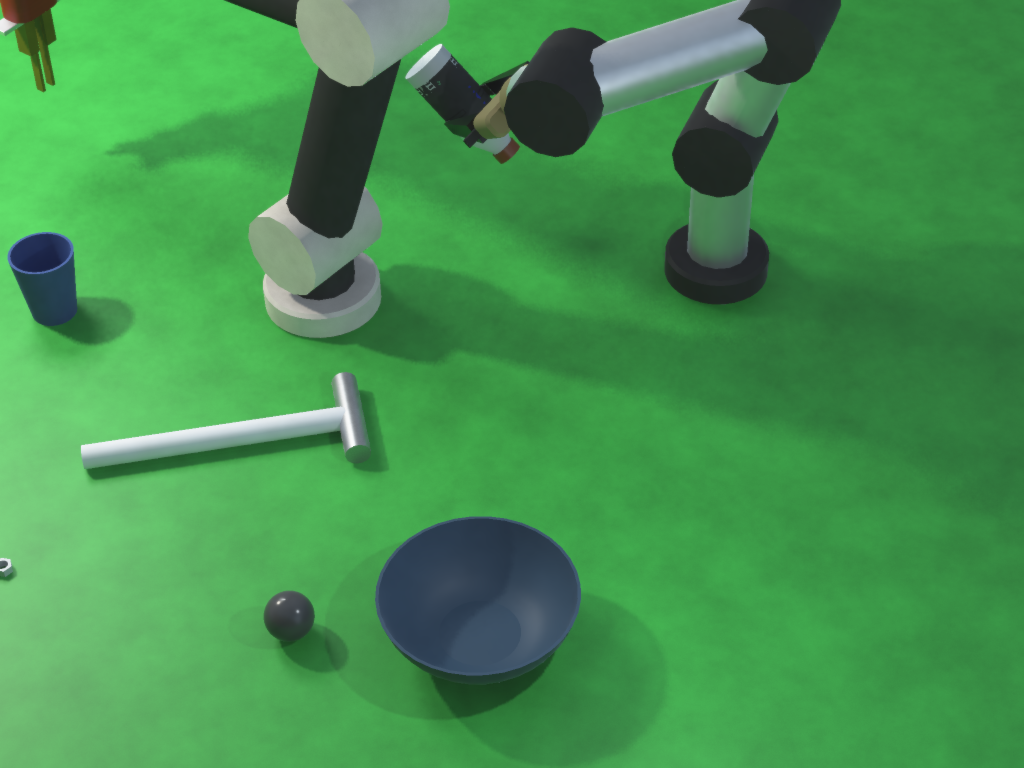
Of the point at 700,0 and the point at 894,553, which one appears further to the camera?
the point at 700,0

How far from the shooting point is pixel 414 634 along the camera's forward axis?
1784mm

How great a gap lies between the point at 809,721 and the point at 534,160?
869 mm

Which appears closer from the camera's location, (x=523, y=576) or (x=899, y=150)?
(x=523, y=576)

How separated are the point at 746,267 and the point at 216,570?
0.682 m

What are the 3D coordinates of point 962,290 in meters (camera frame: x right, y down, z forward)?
(0.505, -0.105, 2.141)

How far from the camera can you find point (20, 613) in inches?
71.99

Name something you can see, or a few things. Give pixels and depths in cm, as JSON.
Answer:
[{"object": "ball", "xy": [289, 616], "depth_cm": 176.6}, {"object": "hammer", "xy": [247, 432], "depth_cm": 196.8}]

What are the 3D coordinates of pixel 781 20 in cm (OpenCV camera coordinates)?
(26.2, -35.4, 185.8)

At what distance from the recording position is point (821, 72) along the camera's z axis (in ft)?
8.035

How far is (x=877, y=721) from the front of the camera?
172.1 centimetres

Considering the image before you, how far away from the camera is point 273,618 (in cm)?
176.9

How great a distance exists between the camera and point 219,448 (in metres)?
1.973

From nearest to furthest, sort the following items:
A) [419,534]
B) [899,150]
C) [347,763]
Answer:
[347,763] < [419,534] < [899,150]

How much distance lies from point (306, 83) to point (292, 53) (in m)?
0.072

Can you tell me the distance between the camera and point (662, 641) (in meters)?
1.791

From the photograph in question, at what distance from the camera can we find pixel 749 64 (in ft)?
6.220

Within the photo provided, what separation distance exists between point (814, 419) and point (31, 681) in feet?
2.723
